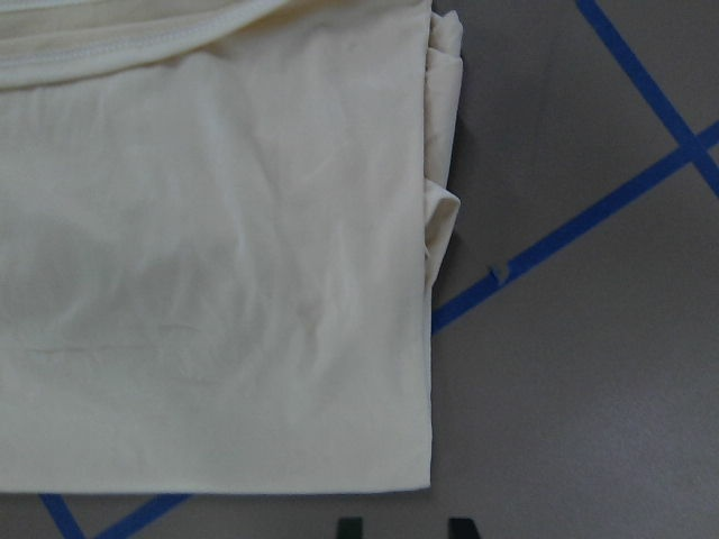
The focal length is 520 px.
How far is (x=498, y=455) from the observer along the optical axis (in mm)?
275

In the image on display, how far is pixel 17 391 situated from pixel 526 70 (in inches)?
12.94

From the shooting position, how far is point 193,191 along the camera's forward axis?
0.949 ft

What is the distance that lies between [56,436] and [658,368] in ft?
1.055

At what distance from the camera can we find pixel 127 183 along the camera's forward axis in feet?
0.952

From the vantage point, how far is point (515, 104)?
0.949ft

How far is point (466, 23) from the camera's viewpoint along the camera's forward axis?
0.963 ft

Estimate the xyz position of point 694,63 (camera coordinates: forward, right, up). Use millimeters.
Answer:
(285, 184, 113)

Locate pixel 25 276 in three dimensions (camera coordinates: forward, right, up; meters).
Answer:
(0.286, -0.185, -0.005)

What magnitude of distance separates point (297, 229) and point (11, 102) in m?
0.183

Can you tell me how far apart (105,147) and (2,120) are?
2.49 inches

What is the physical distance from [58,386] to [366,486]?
0.173 m

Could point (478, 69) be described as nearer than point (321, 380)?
No

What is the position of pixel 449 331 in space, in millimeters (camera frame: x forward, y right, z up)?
(281, 48, -35)

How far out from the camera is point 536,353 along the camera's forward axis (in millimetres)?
278

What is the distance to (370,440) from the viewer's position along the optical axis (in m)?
0.270

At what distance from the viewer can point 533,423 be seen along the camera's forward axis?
0.903 feet

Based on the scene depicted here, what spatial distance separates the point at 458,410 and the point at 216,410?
12.9cm

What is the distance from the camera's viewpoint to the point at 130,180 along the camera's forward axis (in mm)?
290
